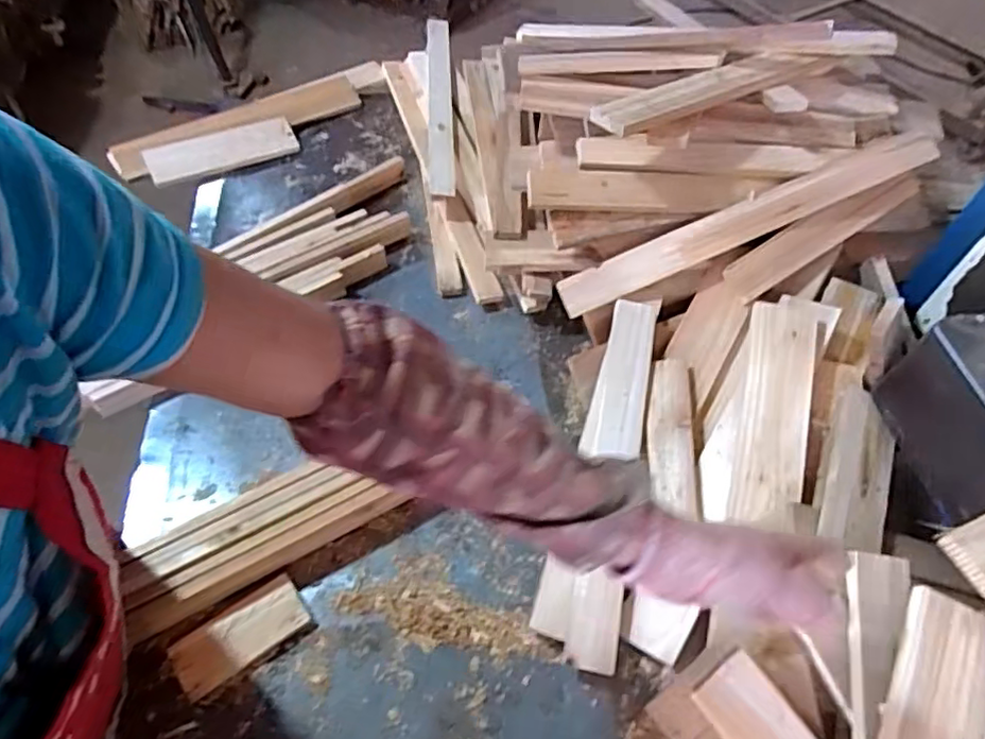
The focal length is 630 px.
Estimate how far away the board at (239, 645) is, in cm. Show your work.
Opposite edges: (176, 679), (301, 598)
True span ~ 15.4 cm
Span in the image = sqrt((301 - 176)**2 + (679 - 598)**2) = 149 px
Distance = focal length * true span / span in the image = 630 * 15.4 / 149 = 65.1 cm
